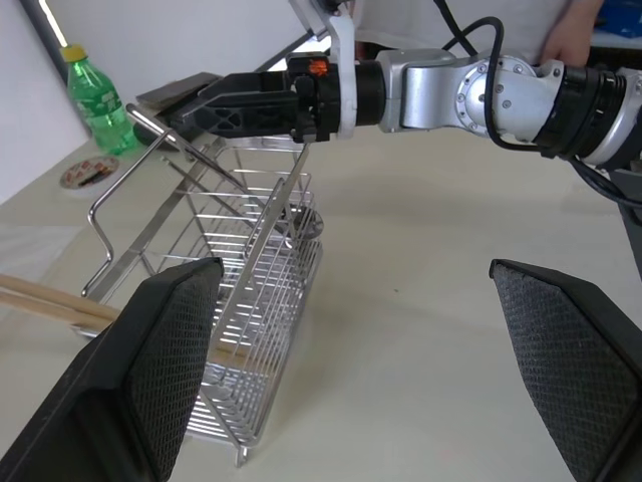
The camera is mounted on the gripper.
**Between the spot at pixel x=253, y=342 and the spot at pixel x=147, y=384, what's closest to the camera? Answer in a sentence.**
The spot at pixel x=147, y=384 sits closer.

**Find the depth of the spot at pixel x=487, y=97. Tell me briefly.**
Maybe 10.2 inches.

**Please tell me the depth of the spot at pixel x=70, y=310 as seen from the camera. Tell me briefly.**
8.3 inches, roughly.

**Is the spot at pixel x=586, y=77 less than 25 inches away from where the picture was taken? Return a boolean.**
True

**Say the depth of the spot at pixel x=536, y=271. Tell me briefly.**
3.4 inches or so.

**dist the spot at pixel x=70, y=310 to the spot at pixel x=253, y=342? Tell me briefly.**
Best guess: 5.0 inches.

